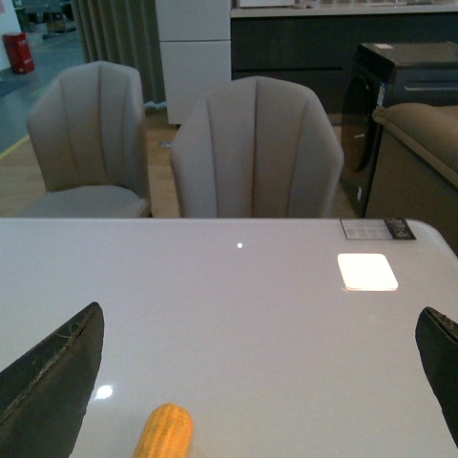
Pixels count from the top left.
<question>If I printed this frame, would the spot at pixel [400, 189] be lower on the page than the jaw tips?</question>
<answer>No.</answer>
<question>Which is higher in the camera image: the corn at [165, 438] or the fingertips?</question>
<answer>The fingertips are higher in the camera image.</answer>
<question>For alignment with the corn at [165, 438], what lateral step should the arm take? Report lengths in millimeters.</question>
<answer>About 68 mm to the left, I think.</answer>
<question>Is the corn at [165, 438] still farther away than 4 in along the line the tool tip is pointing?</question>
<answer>yes</answer>
